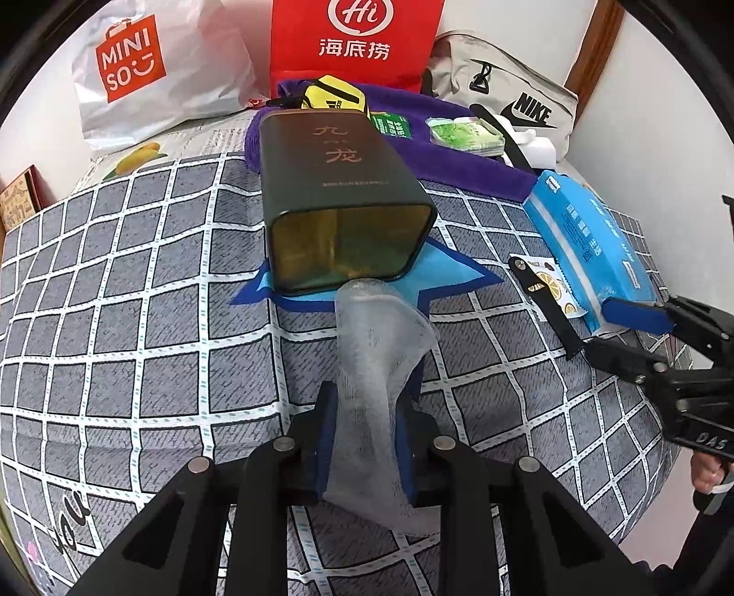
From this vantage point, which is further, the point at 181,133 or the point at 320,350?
the point at 181,133

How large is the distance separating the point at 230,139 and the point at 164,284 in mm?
199

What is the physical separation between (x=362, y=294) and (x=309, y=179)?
6.5cm

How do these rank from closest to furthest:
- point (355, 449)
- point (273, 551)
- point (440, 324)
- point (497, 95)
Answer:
1. point (273, 551)
2. point (355, 449)
3. point (440, 324)
4. point (497, 95)

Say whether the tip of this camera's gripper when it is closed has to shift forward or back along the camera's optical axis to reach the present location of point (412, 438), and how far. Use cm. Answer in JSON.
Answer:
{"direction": "back", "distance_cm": 4.8}

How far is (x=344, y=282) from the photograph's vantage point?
15.9 cm

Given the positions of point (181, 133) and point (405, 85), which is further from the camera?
point (405, 85)

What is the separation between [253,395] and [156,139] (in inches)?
13.71

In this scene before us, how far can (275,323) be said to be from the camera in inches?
5.41

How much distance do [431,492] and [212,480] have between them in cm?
5.9

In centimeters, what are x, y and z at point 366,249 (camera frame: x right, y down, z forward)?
(0.2, -3.5, 13.8)

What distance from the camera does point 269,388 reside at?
0.393 ft

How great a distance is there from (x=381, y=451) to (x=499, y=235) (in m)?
0.20

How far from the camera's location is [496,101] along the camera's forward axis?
0.31m

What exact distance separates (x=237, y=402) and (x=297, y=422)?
0.142 feet

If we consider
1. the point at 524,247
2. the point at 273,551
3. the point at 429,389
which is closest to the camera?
the point at 273,551

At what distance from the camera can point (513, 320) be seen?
0.17 metres

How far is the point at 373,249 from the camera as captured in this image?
5.53 inches

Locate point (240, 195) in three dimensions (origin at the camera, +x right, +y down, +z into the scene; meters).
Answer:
(-0.088, -0.089, 0.177)

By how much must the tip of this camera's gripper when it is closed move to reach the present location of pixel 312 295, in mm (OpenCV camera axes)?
(-28, -48, 26)

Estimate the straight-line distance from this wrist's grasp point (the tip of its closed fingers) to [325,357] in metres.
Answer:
0.03

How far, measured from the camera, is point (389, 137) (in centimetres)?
19.5

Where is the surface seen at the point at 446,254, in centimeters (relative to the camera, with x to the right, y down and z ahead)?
(5.9, -4.6, 19.0)

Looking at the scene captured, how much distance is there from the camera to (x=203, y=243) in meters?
0.15

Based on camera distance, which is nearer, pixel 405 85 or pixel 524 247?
pixel 524 247

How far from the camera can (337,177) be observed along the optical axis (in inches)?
4.59

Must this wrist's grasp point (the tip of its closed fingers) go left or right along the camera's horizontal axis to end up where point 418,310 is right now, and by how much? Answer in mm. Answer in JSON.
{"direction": "right", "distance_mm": 33}
